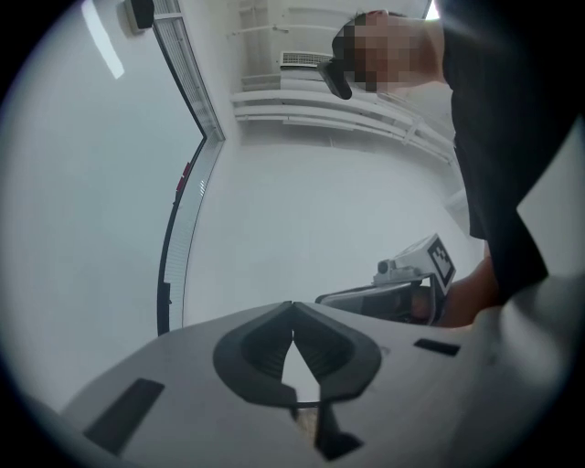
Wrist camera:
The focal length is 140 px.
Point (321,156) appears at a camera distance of 145.1 cm.
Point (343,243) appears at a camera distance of 110.4 cm.
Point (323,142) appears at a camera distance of 155.8 cm.
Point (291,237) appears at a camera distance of 111.2 cm.
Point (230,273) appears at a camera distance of 99.4 cm.
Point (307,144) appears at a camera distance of 152.4 cm.
